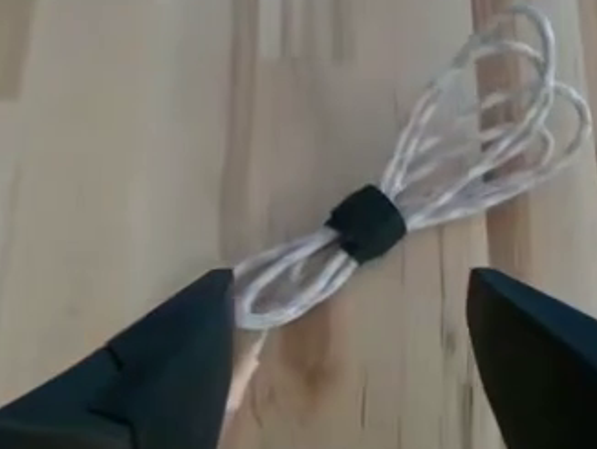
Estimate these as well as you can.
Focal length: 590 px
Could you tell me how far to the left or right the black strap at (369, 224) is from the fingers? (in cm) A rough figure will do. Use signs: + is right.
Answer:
1
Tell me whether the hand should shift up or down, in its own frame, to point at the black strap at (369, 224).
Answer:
down
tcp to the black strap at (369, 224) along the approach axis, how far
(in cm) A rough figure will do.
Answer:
9
